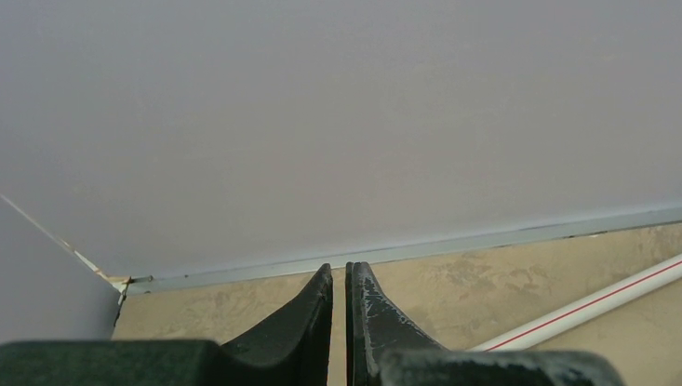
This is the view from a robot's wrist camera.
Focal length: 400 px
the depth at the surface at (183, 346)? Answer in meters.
0.034

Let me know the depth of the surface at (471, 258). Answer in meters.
0.548

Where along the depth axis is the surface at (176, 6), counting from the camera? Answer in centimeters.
34.0

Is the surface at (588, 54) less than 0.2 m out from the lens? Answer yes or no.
no

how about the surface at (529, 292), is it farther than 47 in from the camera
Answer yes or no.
no

